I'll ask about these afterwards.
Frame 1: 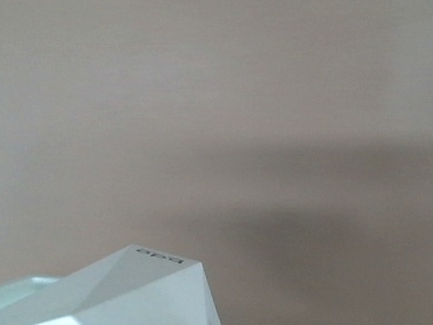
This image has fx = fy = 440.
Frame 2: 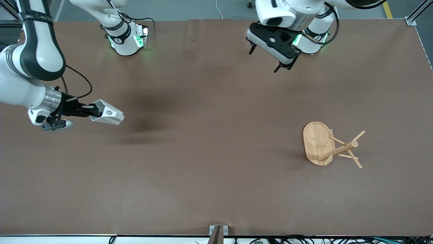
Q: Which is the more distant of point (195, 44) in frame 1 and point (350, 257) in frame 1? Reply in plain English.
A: Farther: point (195, 44) in frame 1
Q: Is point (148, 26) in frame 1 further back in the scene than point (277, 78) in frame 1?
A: Yes
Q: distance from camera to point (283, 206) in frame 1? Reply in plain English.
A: 39.3 cm from the camera.
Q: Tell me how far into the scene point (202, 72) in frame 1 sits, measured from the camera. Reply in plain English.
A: Roughly 42.0 cm from the viewpoint.
